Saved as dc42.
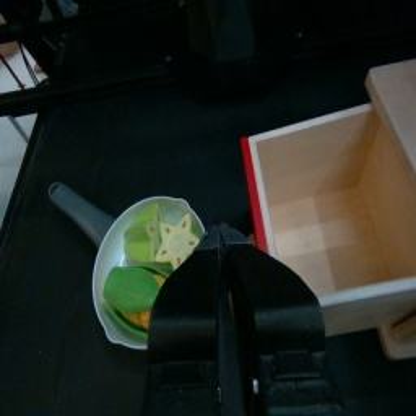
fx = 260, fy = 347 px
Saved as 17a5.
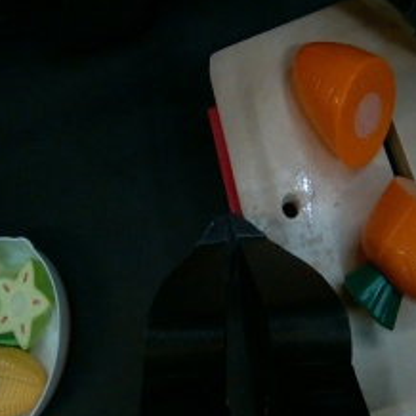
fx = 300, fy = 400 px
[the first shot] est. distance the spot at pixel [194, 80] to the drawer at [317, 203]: 21.7 centimetres
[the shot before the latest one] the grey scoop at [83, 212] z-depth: 29.1 centimetres
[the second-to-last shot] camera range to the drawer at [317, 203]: 27.4 centimetres
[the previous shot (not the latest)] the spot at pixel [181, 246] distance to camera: 25.3 centimetres
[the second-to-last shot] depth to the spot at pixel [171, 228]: 26.3 centimetres
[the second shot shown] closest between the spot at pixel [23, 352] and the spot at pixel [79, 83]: the spot at pixel [23, 352]
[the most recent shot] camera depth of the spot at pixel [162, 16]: 28.9 centimetres
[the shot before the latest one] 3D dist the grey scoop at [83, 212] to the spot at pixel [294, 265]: 23.5 centimetres
